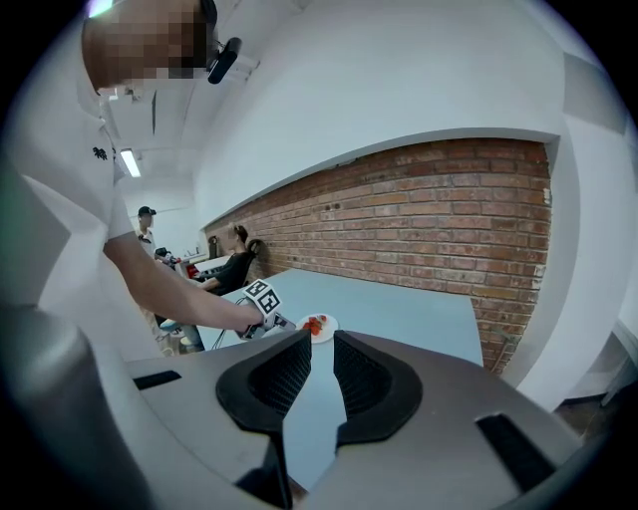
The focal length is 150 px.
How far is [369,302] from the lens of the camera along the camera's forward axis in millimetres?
616

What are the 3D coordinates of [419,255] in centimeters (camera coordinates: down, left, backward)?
(0.4, -45.0, -61.9)

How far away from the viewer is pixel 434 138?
0.409 m

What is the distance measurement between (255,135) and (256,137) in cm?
3.3

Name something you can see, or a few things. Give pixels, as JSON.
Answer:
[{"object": "plate", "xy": [330, 329]}]

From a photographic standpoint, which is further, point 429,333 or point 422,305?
point 422,305

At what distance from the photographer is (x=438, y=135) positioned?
15.06 inches

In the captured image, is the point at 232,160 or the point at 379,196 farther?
the point at 232,160

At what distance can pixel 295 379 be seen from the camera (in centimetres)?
8.3

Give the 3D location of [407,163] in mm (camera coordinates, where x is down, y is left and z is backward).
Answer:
(-400, -381, -552)

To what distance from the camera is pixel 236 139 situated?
120.0cm

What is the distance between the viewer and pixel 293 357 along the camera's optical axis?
8.4 cm

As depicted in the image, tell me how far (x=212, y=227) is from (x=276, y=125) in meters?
2.816

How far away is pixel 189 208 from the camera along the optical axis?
2.975m

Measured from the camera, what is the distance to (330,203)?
2.842 ft

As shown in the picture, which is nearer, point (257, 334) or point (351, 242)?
point (257, 334)

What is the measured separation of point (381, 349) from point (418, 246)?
68.3cm

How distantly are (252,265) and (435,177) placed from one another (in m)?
1.891
